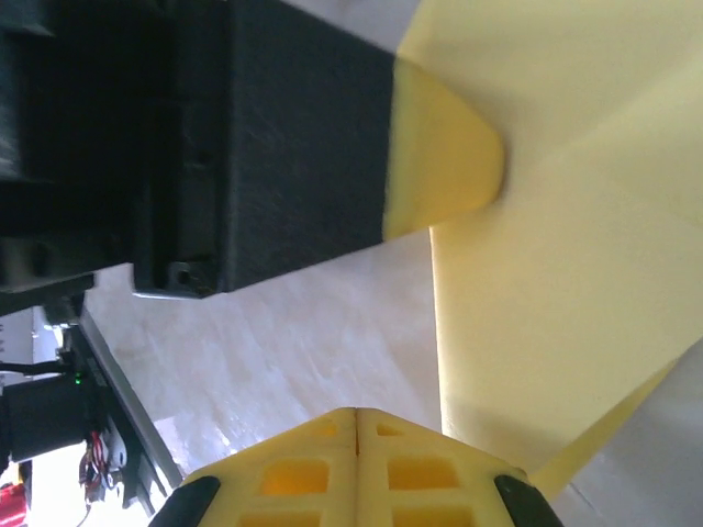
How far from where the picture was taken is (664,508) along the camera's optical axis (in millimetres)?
88

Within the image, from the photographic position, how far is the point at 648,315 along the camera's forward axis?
8.8 centimetres

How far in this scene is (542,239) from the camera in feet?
0.335

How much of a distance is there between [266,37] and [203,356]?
0.625 ft

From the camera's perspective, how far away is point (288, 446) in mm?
73

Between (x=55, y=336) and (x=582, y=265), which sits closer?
(x=582, y=265)

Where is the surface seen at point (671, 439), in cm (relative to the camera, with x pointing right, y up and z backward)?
(6.5, -3.5, -8.6)

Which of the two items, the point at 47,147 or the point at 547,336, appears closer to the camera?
the point at 47,147

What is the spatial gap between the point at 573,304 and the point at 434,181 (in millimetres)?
44

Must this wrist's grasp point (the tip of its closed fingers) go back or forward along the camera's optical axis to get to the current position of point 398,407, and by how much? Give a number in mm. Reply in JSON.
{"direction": "forward", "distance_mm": 44}

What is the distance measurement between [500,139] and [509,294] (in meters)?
0.038

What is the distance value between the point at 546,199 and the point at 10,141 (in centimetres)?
10.2

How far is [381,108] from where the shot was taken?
3.20 inches

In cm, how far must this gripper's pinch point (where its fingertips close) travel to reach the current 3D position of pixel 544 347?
4.9

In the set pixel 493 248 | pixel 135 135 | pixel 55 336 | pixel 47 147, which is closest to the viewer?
pixel 47 147

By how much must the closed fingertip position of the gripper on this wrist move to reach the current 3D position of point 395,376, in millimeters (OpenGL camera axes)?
(13, 1, -44)

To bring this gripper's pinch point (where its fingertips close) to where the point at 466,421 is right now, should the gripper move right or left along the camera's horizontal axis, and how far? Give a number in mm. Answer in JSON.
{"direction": "right", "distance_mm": 31}

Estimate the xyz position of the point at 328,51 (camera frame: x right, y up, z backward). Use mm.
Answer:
(-4, 40, -79)

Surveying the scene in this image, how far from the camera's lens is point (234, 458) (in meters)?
0.070

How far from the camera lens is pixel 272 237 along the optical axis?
0.278ft

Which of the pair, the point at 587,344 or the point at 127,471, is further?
the point at 127,471

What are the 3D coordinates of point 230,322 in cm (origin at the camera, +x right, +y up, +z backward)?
(-5.9, -2.6, -21.1)

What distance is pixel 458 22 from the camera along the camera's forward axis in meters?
0.114

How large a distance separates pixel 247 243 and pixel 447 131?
0.047 metres

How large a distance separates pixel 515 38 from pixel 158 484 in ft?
1.077

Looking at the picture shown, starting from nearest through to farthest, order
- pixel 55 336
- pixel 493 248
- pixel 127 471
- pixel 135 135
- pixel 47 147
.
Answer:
pixel 47 147, pixel 135 135, pixel 493 248, pixel 127 471, pixel 55 336

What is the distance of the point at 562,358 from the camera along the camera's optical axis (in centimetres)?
10.0
